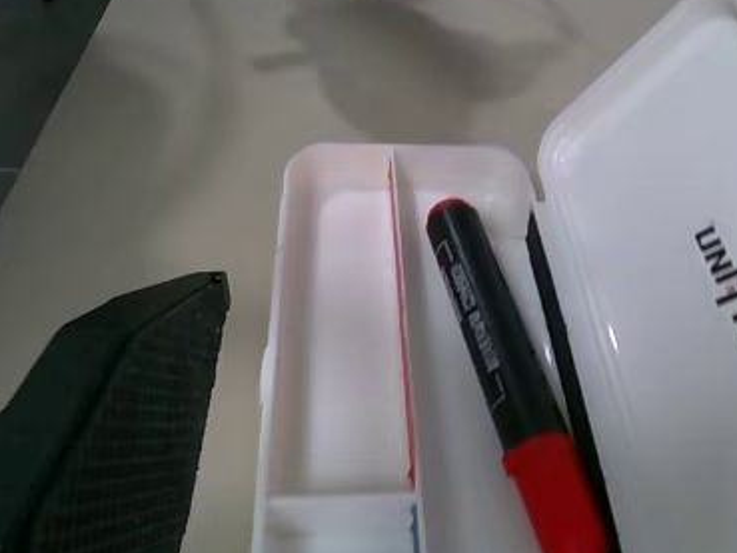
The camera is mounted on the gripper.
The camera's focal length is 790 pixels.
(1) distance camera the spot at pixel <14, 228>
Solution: 29 cm.
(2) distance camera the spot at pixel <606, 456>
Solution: 21 cm.
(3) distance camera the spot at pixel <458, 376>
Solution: 23 cm.
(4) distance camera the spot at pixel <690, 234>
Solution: 21 cm.
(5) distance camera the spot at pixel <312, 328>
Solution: 25 cm.
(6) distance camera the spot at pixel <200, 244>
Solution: 28 cm.
